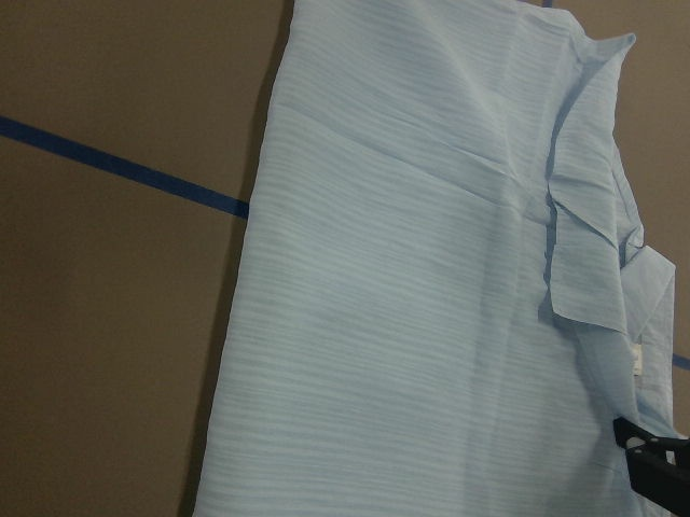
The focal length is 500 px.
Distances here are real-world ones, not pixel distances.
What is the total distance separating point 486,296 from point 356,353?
4.33 inches

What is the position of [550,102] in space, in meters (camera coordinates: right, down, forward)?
(0.169, -0.131, 0.413)

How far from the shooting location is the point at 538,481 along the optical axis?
0.350 meters

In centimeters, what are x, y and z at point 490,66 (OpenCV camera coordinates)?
(11.4, -15.4, 39.5)

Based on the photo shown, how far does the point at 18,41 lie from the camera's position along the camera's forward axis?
26.3cm

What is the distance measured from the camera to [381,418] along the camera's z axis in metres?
0.312

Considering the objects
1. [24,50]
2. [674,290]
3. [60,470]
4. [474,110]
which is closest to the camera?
[60,470]

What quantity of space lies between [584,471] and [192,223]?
328 millimetres

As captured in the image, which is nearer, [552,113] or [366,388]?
[366,388]

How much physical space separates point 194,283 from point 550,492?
28.3 centimetres

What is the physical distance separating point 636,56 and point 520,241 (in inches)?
9.60

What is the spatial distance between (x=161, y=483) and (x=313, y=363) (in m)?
0.101

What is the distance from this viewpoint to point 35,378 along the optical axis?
0.244 metres

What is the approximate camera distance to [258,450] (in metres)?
0.276

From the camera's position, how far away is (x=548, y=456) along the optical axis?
0.359 metres

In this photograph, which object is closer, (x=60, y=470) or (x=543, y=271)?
(x=60, y=470)

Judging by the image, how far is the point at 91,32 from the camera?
10.96 inches

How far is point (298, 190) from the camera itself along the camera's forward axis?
1.005ft

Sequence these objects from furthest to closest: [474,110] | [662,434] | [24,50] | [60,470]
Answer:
[662,434]
[474,110]
[24,50]
[60,470]

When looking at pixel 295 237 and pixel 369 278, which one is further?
pixel 369 278

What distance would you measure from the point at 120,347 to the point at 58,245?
61 millimetres

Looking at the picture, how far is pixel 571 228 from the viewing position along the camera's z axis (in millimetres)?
383

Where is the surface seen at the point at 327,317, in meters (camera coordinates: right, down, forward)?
(-0.011, 0.034, 0.304)
